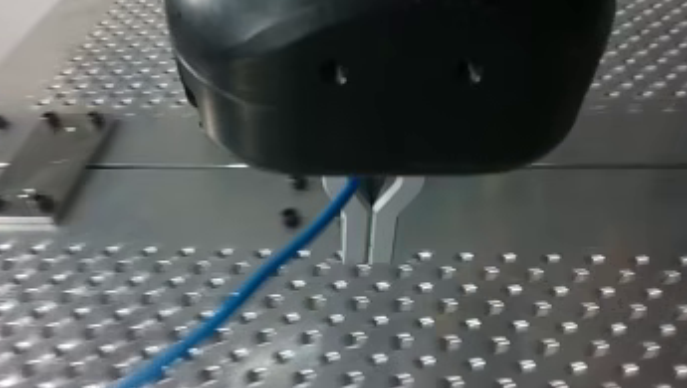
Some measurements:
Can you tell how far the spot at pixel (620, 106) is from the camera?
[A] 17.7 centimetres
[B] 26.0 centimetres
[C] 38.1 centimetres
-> C
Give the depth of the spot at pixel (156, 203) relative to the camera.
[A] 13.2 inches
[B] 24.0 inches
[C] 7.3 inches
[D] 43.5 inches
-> A
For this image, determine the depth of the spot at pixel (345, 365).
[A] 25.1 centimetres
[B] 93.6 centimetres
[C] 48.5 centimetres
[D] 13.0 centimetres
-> A
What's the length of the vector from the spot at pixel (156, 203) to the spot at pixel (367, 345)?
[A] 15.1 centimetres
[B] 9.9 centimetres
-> A
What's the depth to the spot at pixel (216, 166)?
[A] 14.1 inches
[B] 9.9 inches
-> A
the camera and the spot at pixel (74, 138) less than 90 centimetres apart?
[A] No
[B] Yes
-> B
